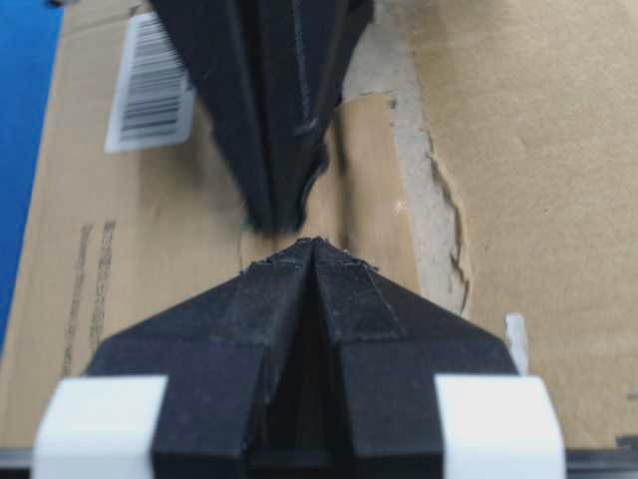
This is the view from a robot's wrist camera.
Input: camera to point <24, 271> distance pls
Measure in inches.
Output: 6.1
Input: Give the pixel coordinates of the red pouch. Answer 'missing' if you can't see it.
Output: missing
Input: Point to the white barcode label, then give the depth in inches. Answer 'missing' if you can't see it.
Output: <155, 84>, 6.6 in
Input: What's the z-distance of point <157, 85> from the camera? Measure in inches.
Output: 6.6
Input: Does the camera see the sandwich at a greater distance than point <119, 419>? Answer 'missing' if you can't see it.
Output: missing
